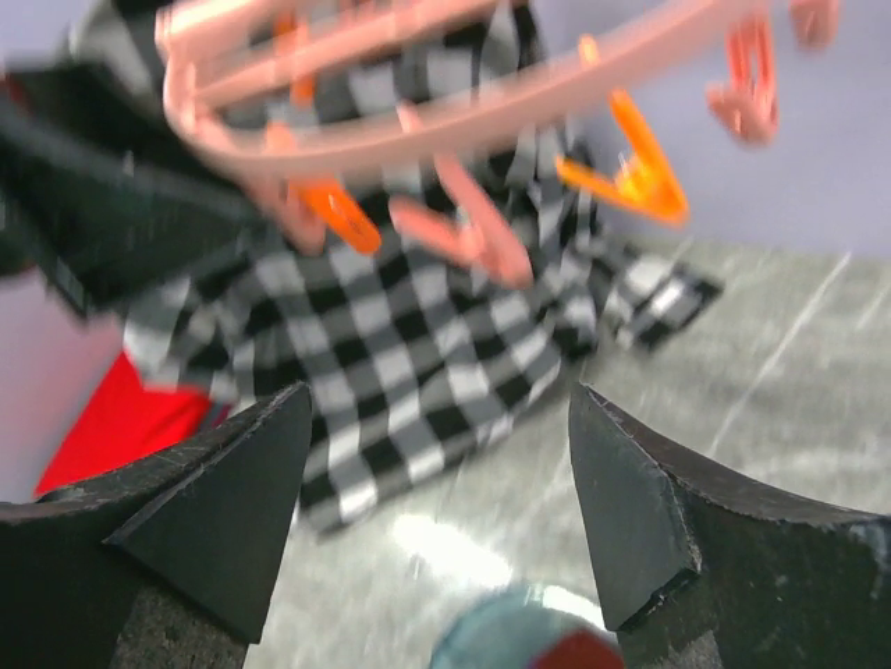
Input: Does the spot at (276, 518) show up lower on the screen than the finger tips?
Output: Yes
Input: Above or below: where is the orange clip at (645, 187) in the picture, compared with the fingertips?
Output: Above
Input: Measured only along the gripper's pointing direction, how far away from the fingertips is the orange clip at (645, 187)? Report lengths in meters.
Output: 0.091m
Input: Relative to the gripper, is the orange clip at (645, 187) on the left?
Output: No
